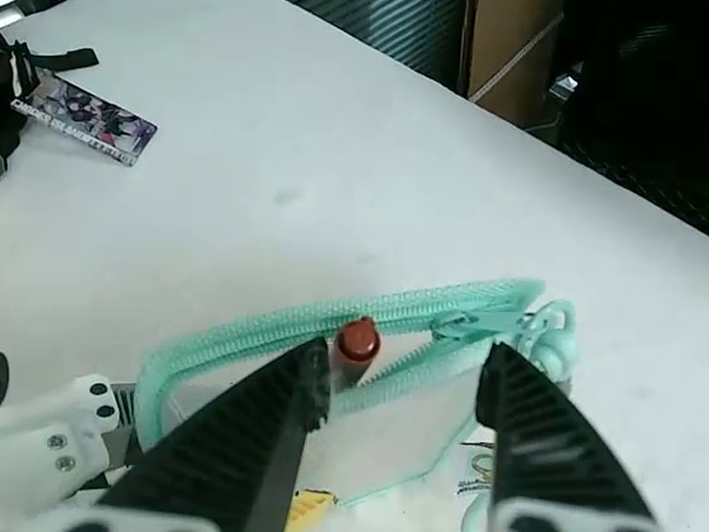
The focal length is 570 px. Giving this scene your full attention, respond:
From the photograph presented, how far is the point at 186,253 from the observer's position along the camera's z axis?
1.400 feet

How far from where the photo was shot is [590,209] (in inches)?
18.32

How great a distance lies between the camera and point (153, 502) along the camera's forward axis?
3.28 inches

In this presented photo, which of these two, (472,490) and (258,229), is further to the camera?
(258,229)

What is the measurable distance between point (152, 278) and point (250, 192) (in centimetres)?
10.4

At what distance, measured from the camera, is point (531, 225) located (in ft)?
1.487

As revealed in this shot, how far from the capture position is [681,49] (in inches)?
19.31

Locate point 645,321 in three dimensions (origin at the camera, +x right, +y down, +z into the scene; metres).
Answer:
(0.208, 0.040, 0.406)

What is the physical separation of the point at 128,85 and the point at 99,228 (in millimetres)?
168

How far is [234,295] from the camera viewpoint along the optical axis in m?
0.407

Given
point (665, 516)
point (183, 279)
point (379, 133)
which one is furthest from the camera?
point (379, 133)

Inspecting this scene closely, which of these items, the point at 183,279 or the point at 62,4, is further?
the point at 62,4

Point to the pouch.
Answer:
(279, 326)

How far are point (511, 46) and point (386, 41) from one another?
0.313 m

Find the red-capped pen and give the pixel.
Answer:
(357, 339)

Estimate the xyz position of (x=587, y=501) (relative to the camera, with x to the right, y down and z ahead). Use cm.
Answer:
(3.4, 3.4, 8.2)

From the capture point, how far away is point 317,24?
59.4cm

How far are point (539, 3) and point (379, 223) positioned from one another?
100.2 cm

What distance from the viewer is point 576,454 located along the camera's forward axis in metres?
0.092
